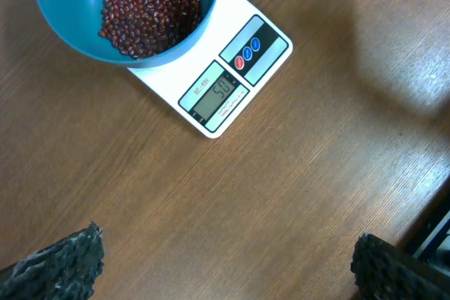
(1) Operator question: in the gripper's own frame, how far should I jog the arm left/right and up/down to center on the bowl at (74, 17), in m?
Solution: Left by 0.158 meters, up by 0.074 meters
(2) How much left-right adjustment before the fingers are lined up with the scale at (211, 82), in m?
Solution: Left by 0.026 meters
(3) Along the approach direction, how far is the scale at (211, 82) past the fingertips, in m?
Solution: 0.248 meters
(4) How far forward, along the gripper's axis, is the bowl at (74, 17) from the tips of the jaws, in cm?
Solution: 22.7 centimeters
